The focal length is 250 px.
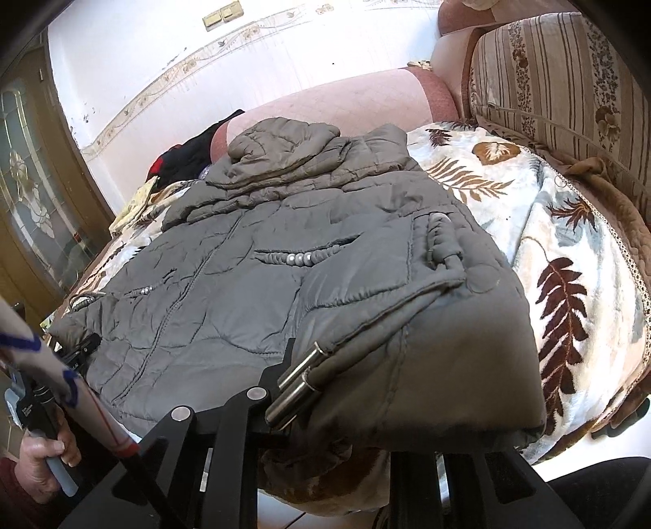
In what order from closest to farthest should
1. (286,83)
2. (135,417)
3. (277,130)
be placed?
(135,417) < (277,130) < (286,83)

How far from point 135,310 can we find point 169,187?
0.703 meters

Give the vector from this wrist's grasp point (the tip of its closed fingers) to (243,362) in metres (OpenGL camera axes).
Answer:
(-0.051, -0.015, -0.019)

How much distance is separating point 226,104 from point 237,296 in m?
0.999

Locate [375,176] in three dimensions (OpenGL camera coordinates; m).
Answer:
(0.070, 0.137, -0.301)

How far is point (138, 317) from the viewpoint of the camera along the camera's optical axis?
0.227m

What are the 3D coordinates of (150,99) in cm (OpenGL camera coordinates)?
(-78.7, 83.6, -71.0)

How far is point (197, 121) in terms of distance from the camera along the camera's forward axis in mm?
824

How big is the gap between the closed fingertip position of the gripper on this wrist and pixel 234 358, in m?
0.064

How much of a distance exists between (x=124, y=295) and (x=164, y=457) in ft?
1.194

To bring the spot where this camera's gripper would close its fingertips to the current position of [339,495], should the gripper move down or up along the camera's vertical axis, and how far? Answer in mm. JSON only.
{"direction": "down", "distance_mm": 97}

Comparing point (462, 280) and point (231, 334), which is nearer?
point (462, 280)

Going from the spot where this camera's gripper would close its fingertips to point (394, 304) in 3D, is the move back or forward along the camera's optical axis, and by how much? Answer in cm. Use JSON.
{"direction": "back", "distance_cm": 5.5}

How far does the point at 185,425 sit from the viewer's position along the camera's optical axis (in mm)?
57

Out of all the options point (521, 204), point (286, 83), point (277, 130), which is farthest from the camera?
point (286, 83)

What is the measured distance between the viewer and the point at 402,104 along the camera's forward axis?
54.8cm

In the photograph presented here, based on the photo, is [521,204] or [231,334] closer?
[231,334]

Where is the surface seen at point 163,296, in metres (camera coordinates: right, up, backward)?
(-0.178, -0.017, -0.241)

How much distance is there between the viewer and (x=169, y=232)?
413 mm

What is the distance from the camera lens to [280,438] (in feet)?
0.205

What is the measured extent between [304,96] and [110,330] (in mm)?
756

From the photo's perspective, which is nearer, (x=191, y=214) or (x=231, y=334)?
(x=231, y=334)

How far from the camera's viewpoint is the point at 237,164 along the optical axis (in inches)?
14.50

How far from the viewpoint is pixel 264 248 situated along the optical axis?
246 mm

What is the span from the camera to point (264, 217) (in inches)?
12.39

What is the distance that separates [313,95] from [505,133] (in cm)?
54.2

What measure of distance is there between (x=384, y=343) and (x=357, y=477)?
11.1 cm
